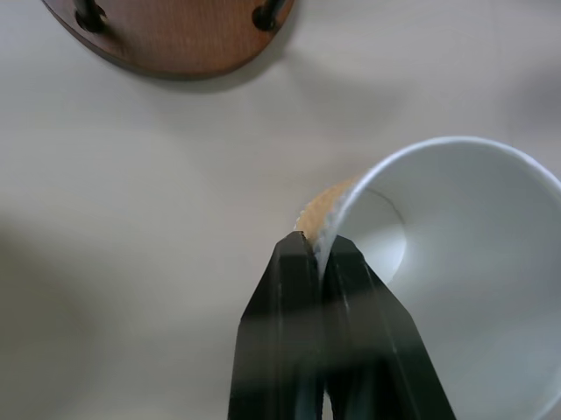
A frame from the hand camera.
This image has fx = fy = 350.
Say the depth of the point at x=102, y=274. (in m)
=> The point at x=102, y=274 sits 0.143 m from the camera.
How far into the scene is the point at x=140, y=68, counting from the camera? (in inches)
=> In this image, the depth of the point at x=140, y=68 is roughly 5.6 in.
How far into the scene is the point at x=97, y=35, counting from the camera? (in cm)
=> The range from the camera to the point at x=97, y=35 is 13.5 cm.
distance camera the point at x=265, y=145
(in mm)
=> The camera is separated from the point at x=265, y=145 by 165 mm.
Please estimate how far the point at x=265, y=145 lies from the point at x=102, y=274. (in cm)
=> The distance of the point at x=265, y=145 from the point at x=102, y=274 is about 9.1 cm.
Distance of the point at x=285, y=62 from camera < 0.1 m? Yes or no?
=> No.
